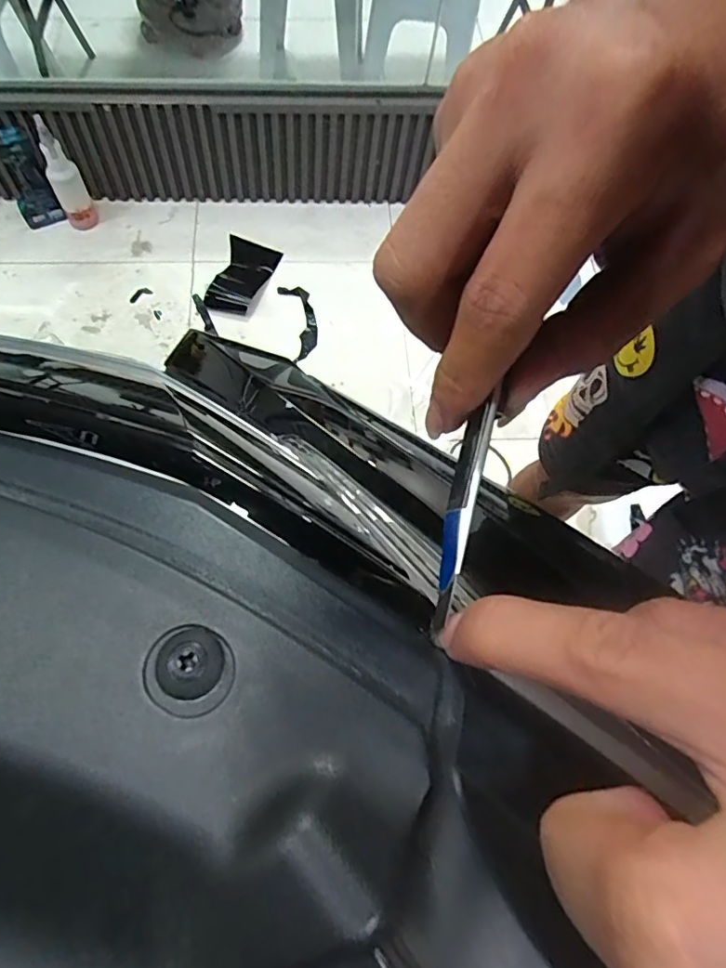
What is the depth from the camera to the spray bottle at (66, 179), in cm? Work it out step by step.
Edges: (34, 114), (88, 229)
Actual size across the line of sight ~ 35.6 cm
Size in the image = sqrt((88 - 34)**2 + (229 - 114)**2) = 127 px
Focal length ~ 520 px
Depth = focal length * actual size / size in the image = 520 * 35.6 / 127 = 145.8 cm
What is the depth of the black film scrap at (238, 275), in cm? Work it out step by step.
Edges: (258, 243), (228, 313)
Actual size across the line of sight ~ 22.1 cm
Size in the image = sqrt((258 - 228)**2 + (313 - 243)**2) = 76 px
Depth = focal length * actual size / size in the image = 520 * 22.1 / 76 = 151.2 cm
